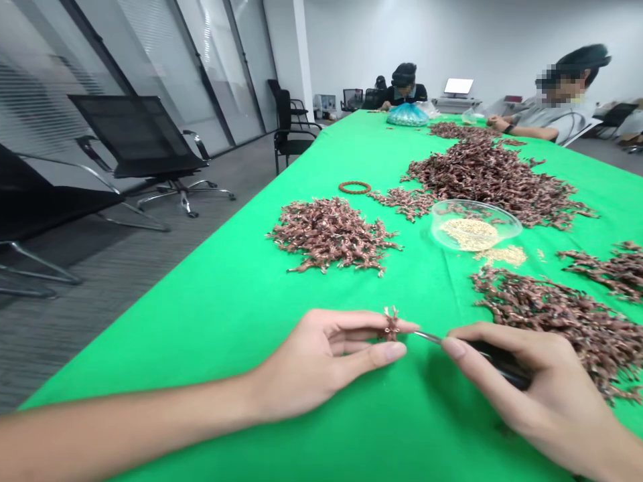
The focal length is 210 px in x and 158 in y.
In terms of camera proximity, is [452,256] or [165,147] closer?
[452,256]

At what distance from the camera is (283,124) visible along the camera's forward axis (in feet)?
6.58

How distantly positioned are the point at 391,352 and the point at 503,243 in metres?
0.34

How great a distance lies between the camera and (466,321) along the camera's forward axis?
230 millimetres

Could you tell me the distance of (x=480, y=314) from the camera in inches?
9.23

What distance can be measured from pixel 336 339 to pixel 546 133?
168.9cm

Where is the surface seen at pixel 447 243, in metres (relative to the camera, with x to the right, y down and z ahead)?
(0.225, 0.005, 0.344)

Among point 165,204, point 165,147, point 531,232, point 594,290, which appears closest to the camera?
point 594,290

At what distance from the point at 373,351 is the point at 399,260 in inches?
7.48

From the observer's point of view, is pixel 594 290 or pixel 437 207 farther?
pixel 437 207

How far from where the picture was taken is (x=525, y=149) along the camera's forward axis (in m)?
0.84

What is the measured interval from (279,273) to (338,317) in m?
0.16

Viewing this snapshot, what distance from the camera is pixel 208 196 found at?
6.331 ft

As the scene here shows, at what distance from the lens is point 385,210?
0.44 m

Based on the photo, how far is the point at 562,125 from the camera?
90.7 cm

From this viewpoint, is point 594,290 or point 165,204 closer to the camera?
point 594,290

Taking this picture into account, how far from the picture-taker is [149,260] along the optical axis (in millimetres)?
1427

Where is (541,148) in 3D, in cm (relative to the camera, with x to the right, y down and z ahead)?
(106.2, -60.0, 85.1)

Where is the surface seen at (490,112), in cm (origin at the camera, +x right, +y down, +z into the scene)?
(408.8, -415.9, 446.4)

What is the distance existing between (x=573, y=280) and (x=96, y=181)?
1.84 m

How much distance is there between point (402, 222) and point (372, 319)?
28.8 cm

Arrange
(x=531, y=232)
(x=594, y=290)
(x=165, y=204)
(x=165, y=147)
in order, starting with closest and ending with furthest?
(x=594, y=290) < (x=531, y=232) < (x=165, y=204) < (x=165, y=147)

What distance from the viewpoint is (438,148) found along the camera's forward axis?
0.89 meters
